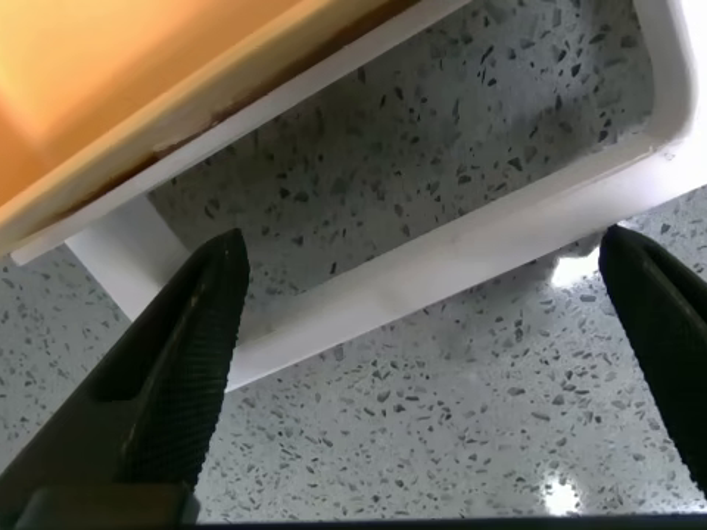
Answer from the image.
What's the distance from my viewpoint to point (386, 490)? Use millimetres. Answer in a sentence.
The depth at point (386, 490) is 175 mm.
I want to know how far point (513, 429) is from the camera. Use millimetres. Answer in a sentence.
The depth of point (513, 429) is 157 mm.
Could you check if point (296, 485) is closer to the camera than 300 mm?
Yes
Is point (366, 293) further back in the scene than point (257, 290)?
No
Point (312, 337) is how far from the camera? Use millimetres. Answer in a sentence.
The distance between the lens and point (312, 337) is 117 mm.
